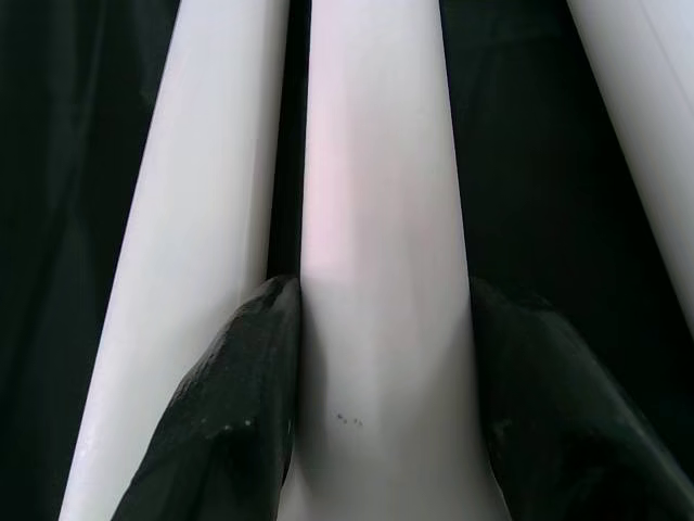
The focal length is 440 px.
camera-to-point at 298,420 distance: 3.2 in
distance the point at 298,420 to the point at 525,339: 1.7 in
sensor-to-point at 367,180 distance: 3.7 in
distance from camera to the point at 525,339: 2.6 in
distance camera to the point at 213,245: 3.9 in
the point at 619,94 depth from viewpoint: 4.3 in
